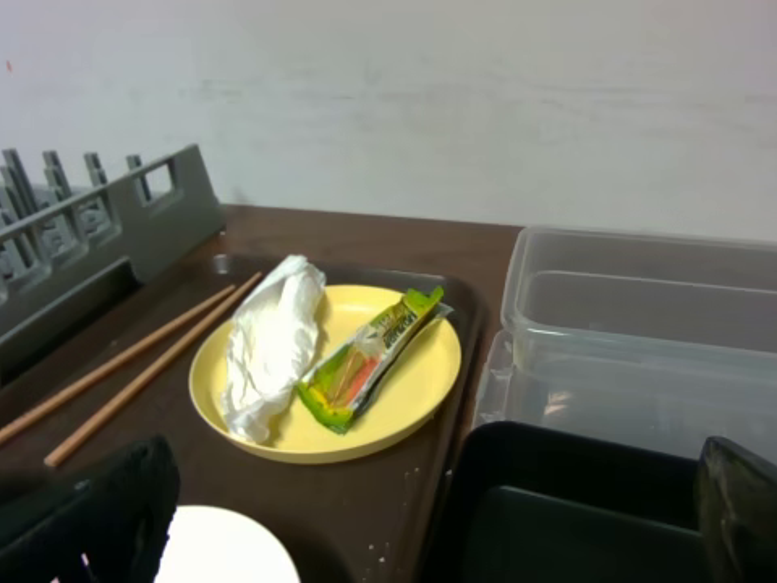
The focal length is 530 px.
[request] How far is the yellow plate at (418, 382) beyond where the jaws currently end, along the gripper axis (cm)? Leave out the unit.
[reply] 24
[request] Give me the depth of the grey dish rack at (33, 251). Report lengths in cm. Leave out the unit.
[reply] 39
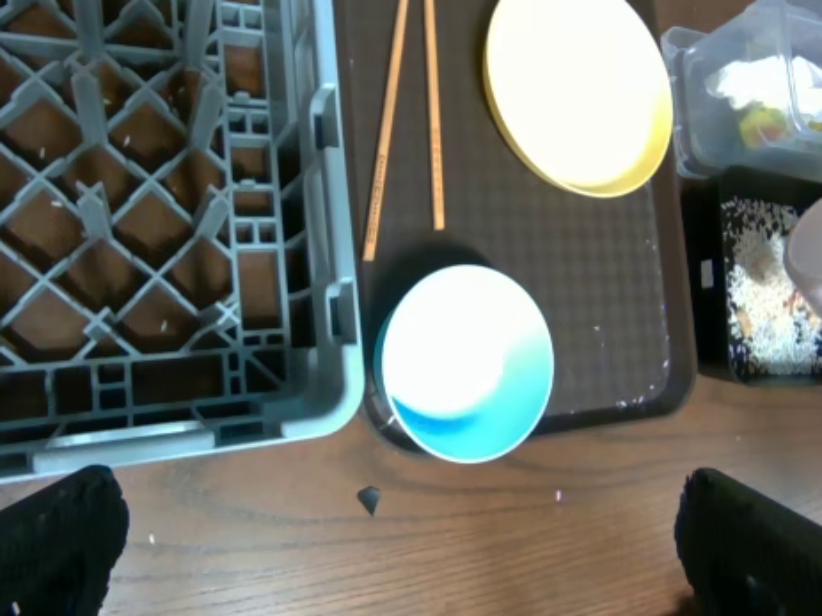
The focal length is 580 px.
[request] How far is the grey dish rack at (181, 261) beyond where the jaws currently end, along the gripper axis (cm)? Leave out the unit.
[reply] 23
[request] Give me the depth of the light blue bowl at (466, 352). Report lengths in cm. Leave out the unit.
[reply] 40
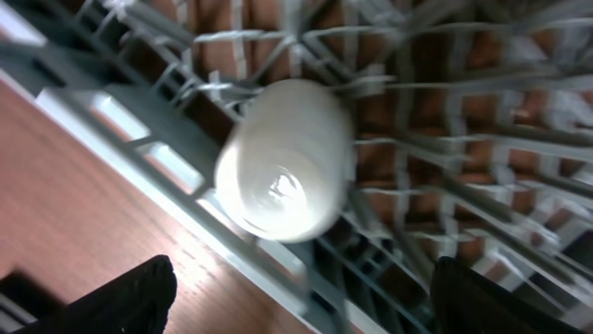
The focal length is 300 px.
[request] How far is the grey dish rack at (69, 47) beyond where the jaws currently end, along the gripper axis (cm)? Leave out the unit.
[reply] 12
